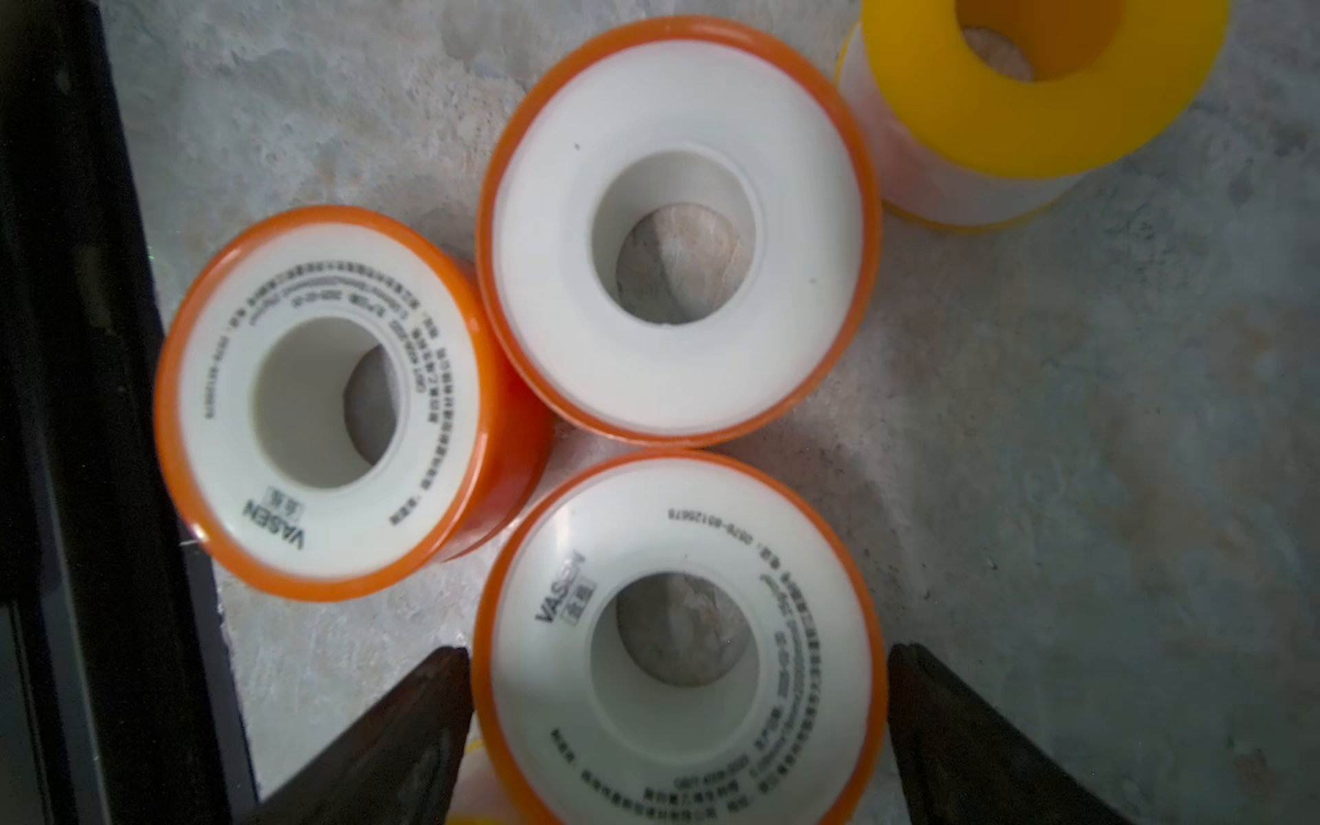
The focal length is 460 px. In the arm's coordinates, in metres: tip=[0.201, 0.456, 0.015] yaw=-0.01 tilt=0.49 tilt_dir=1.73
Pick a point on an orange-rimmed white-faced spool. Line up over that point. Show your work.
Orange-rimmed white-faced spool: at (327, 284)
Spot straight below the gripper: (678, 644)
Error right in the picture: about -0.066 m
Error up in the picture: about 0.072 m
Picture right, in the arm's axes = (cos(yaw), sin(yaw)) = (cos(-0.01), sin(-0.01)) = (1.000, -0.010)
Picture up, in the arm's axes = (-sin(yaw), cos(yaw)) = (0.010, 1.000)
Move = error right * picture right + error up * picture up = -0.066 * (1.000, -0.010) + 0.072 * (0.010, 1.000) = (-0.065, 0.073) m
Goal = tip + move = (0.201, 0.456) + (-0.065, 0.073) = (0.136, 0.529) m
Length of the move = sqrt((-0.065)^2 + 0.073^2) = 0.098 m
Already lined up (within 0.02 m)? 0.098 >= 0.02, so no
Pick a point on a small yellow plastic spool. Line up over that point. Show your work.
Small yellow plastic spool: at (983, 144)
Spot straight below the gripper: (678, 644)
Error right in the picture: about 0.056 m
Error up in the picture: about 0.095 m
Picture right, in the arm's axes = (cos(yaw), sin(yaw)) = (cos(-0.01), sin(-0.01)) = (1.000, -0.010)
Picture up, in the arm's axes = (-sin(yaw), cos(yaw)) = (0.010, 1.000)
Move = error right * picture right + error up * picture up = 0.056 * (1.000, -0.010) + 0.095 * (0.010, 1.000) = (0.057, 0.094) m
Goal = tip + move = (0.201, 0.456) + (0.057, 0.094) = (0.258, 0.550) m
Length of the move = sqrt(0.057^2 + 0.094^2) = 0.110 m
Already lined up (within 0.02 m)? 0.110 >= 0.02, so no
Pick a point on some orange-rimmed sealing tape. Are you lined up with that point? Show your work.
Orange-rimmed sealing tape: at (685, 110)
Spot straight below the gripper: (678, 644)
Error right in the picture: about 0.003 m
Error up in the picture: about 0.102 m
Picture right, in the arm's axes = (cos(yaw), sin(yaw)) = (cos(-0.01), sin(-0.01)) = (1.000, -0.010)
Picture up, in the arm's axes = (-sin(yaw), cos(yaw)) = (0.010, 1.000)
Move = error right * picture right + error up * picture up = 0.003 * (1.000, -0.010) + 0.102 * (0.010, 1.000) = (0.004, 0.102) m
Goal = tip + move = (0.201, 0.456) + (0.004, 0.102) = (0.205, 0.558) m
Length of the move = sqrt(0.004^2 + 0.102^2) = 0.102 m
Lined up (within 0.02 m)? 0.102 >= 0.02, so no
